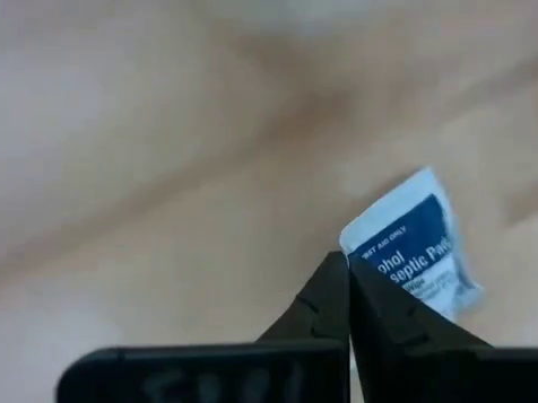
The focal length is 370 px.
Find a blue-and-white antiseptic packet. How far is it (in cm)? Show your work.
Location: (402, 235)
Edges: (379, 200), (459, 310)
Span in the image = sqrt((459 - 379)**2 + (310 - 200)**2) = 136 px
Real span ~ 4.8 cm
Distance from the camera = focal length * real span / span in the image = 370 * 4.8 / 136 = 13.1 cm
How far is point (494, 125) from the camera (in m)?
0.12
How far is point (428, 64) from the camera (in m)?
0.12
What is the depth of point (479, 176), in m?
0.13
